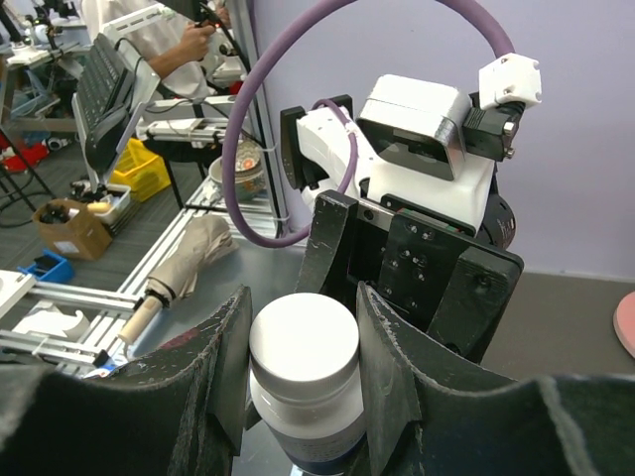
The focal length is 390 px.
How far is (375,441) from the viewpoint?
0.093 m

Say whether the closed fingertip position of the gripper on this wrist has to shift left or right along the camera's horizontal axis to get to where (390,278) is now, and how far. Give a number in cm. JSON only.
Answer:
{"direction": "right", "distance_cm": 4.1}

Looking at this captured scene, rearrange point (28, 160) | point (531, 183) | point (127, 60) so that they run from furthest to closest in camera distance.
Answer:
1. point (28, 160)
2. point (531, 183)
3. point (127, 60)

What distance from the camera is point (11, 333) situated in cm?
72.3

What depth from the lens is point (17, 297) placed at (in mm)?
777

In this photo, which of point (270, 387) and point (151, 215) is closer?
point (270, 387)

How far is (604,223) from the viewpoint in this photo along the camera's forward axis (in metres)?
0.685

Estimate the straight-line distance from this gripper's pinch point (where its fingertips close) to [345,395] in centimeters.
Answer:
3.9

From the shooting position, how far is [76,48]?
94.39 inches

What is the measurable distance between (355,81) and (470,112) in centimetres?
53.0

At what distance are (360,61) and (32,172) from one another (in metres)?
3.006

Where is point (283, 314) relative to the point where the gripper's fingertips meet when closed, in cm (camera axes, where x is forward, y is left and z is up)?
(-1.0, 0.8, -0.6)

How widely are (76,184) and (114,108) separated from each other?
202.2cm

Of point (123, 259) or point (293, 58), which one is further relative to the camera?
point (123, 259)

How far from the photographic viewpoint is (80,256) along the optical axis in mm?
2105

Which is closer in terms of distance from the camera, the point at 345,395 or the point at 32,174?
the point at 345,395

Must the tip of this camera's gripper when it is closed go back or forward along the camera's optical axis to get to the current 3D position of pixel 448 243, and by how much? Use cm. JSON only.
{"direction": "forward", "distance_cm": 2.3}

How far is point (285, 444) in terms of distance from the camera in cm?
15.5

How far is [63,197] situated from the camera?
263.6cm

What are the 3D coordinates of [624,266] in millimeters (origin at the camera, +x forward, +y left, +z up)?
(731, -585, -48)

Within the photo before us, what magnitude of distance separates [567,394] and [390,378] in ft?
0.165

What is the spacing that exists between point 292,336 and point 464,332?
7.5 cm

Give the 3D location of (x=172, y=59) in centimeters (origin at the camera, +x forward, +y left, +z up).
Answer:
(122.2, 46.0, 57.8)

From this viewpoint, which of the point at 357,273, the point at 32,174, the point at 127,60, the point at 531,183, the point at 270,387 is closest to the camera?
the point at 270,387

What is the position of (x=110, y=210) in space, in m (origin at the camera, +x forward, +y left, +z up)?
(2.143, 1.147, 0.169)

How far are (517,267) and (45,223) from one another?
235.6cm

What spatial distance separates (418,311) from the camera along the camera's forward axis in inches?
7.71
